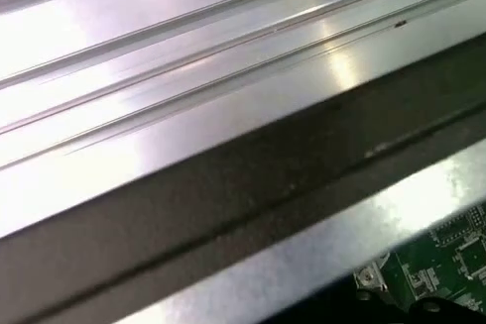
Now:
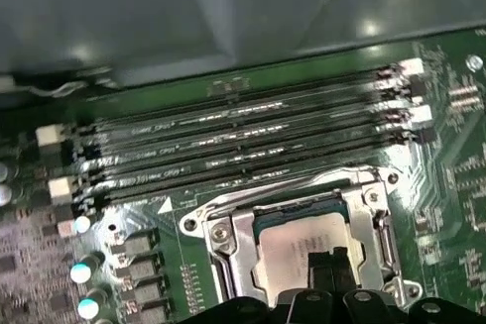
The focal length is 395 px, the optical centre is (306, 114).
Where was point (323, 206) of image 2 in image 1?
hidden
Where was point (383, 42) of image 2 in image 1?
hidden
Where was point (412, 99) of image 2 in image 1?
hidden
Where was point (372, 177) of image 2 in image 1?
hidden
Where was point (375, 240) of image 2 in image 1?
hidden
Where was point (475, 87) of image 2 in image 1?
hidden
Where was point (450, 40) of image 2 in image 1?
hidden
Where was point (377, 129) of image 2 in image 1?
hidden
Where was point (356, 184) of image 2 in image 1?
hidden
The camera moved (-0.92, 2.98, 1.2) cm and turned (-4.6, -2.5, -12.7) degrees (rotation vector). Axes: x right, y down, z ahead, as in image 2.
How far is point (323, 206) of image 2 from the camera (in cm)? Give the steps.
In image 1: hidden, so can't triangulate
Depth by eye ~ 17.5 cm
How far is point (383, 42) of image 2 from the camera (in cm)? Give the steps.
In image 1: hidden, so can't triangulate
Depth by eye ~ 18.1 cm
